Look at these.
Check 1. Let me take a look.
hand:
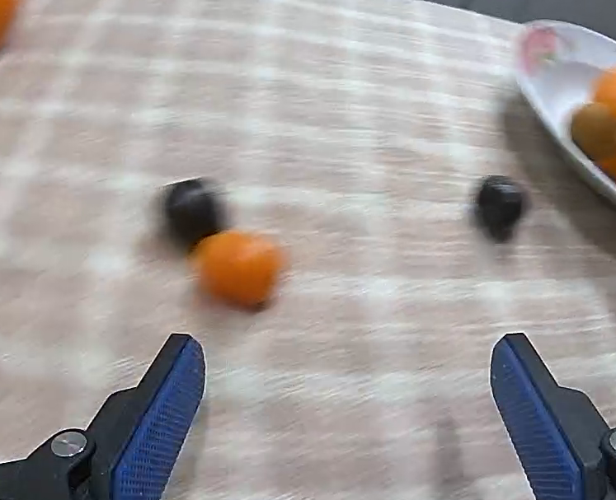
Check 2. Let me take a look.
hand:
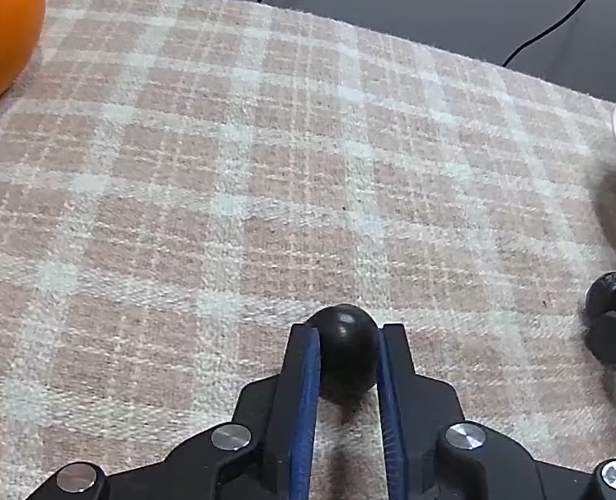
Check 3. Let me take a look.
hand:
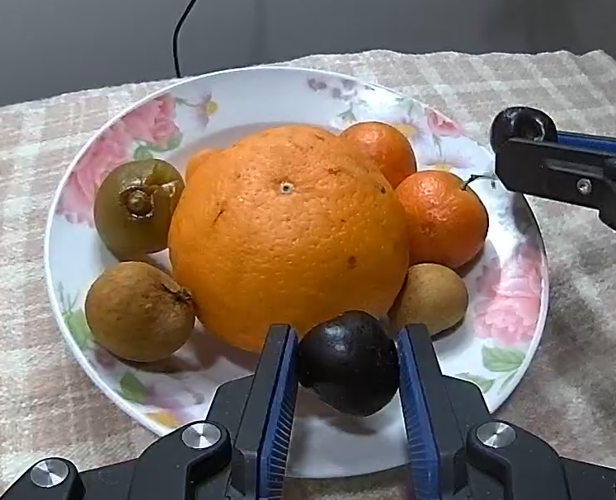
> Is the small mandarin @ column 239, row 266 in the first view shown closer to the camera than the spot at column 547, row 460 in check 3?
no
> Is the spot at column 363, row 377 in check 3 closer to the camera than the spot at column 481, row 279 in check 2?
yes
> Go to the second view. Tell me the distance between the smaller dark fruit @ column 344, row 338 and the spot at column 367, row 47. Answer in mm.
187 mm
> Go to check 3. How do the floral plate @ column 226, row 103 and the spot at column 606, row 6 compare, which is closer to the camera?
the floral plate @ column 226, row 103
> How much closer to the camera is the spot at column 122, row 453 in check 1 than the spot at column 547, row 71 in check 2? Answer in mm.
395 mm
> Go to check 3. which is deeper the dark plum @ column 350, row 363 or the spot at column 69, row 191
the spot at column 69, row 191
